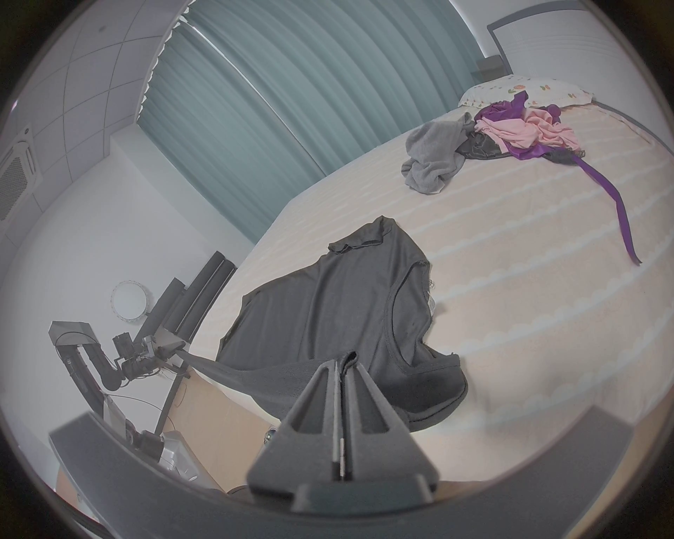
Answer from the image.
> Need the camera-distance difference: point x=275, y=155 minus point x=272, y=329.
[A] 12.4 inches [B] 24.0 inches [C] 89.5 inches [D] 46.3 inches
D
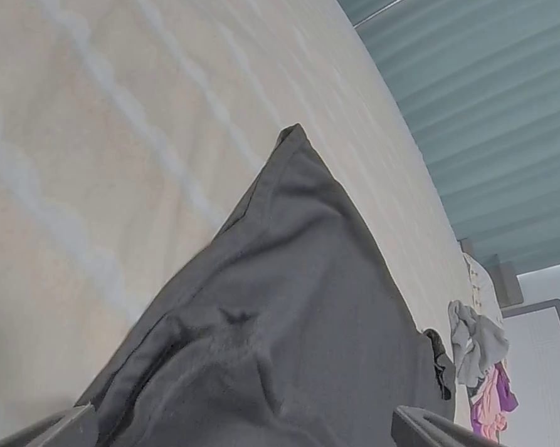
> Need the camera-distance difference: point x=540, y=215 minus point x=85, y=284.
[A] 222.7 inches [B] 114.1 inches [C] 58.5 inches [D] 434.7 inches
C
